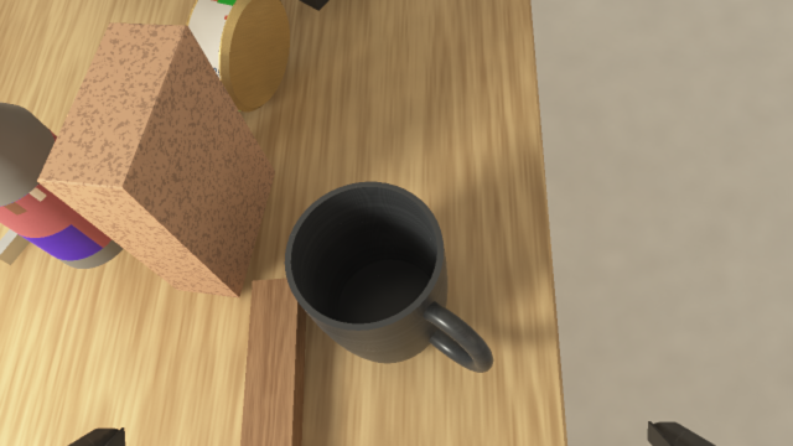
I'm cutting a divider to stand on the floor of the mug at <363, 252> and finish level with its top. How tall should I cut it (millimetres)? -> 85
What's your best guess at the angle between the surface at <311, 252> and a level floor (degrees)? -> 89
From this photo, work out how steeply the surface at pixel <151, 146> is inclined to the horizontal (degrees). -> 90
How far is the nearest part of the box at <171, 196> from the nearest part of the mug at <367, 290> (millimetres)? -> 57
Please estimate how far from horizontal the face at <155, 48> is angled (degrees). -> 0
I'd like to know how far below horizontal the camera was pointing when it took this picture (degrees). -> 63
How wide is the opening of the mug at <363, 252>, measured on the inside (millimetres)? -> 72
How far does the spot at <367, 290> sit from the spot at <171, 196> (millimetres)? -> 132
